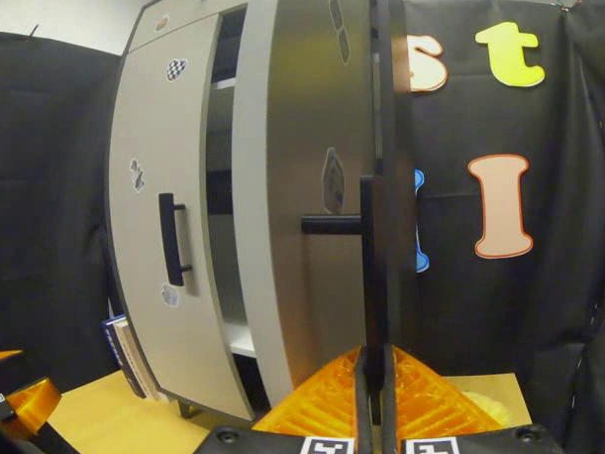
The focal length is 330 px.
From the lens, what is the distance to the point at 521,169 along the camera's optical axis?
681 millimetres

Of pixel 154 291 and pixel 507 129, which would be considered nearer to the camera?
pixel 154 291

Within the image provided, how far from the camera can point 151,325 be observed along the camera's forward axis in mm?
209

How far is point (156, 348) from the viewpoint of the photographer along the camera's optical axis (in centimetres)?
21.3

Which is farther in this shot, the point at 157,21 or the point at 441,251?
the point at 441,251

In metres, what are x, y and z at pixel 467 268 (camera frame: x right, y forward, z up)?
(0.432, 0.750, -0.129)

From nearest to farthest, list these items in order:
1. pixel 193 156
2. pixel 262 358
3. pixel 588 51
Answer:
pixel 262 358 → pixel 193 156 → pixel 588 51

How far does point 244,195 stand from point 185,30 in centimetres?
14.9

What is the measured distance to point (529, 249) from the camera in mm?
684

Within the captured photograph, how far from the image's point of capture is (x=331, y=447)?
0.065m

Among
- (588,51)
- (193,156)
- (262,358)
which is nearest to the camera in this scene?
(262,358)

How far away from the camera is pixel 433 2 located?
731 millimetres

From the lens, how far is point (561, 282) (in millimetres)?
636

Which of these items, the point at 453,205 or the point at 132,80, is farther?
the point at 453,205

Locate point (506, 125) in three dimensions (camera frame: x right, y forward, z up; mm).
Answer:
(540, 688, 318)

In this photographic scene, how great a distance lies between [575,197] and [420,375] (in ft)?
2.837

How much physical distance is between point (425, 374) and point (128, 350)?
1.010ft

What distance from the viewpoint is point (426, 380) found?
10.0 cm

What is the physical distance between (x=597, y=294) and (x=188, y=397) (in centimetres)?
93.9

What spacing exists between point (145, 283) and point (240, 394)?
0.106m

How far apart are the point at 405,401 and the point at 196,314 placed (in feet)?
0.455

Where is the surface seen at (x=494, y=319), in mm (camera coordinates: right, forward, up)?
(515, 726, -303)

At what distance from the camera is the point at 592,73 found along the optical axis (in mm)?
488
